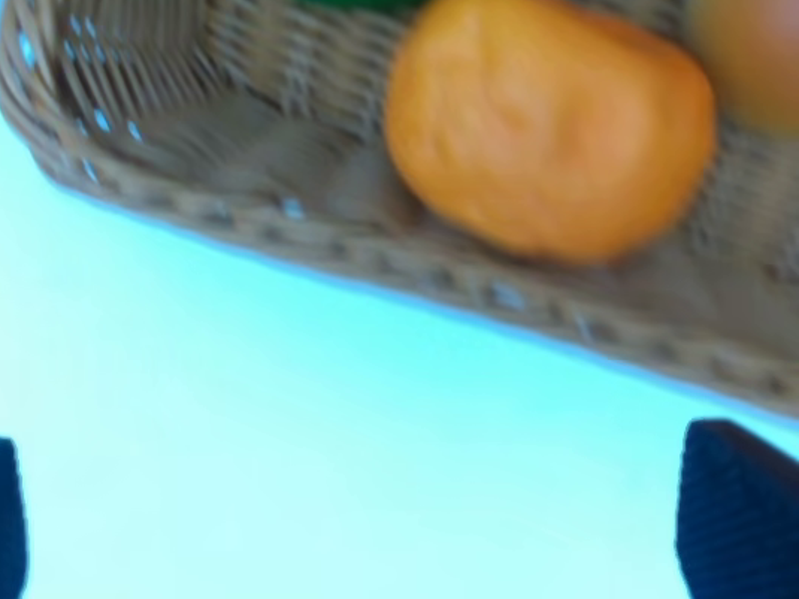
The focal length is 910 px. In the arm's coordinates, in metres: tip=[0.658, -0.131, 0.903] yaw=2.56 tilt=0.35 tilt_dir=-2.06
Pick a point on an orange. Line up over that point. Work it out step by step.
Orange: at (544, 112)
Where the gripper would land: (332, 317)
Gap right in the picture ≈ 0.044 m
Gap up in the picture ≈ 0.054 m
Picture right, in the arm's axes = (cos(yaw), sin(yaw)) = (cos(2.56), sin(2.56)) = (-0.836, 0.549)
Picture up, in the arm's axes = (-sin(yaw), cos(yaw)) = (-0.549, -0.836)
Move = gap right × picture right + gap up × picture up = 0.044 × (-0.836, 0.549) + 0.054 × (-0.549, -0.836) = (-0.066, -0.021) m
New position = tip + move = (0.658, -0.131) + (-0.066, -0.021) = (0.592, -0.152) m
Length of the move = √((-0.066)² + (-0.021)²) = 0.069 m
Lined up before the move (within 0.02 m)? 0.069 ≥ 0.02, so no
